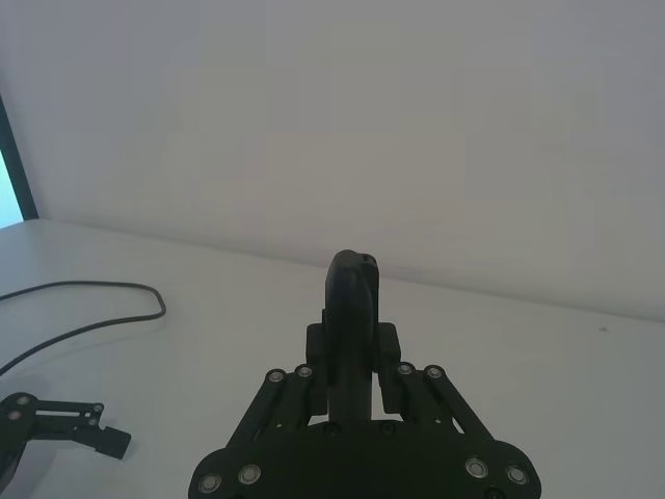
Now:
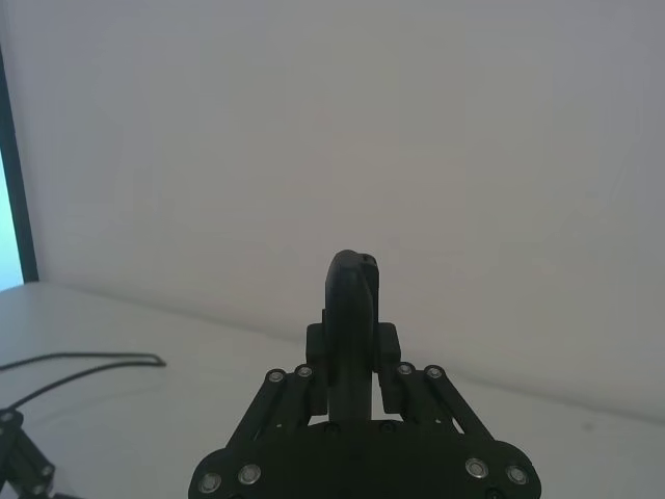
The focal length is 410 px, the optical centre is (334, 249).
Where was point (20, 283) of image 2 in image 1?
[19, 220]
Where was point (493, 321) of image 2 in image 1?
[506, 234]
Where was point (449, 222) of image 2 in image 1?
[460, 128]
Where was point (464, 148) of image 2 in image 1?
[477, 40]
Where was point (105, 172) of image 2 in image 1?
[90, 97]
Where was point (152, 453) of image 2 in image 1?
[159, 371]
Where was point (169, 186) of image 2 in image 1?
[159, 109]
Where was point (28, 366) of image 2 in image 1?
[32, 297]
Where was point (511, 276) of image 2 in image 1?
[527, 184]
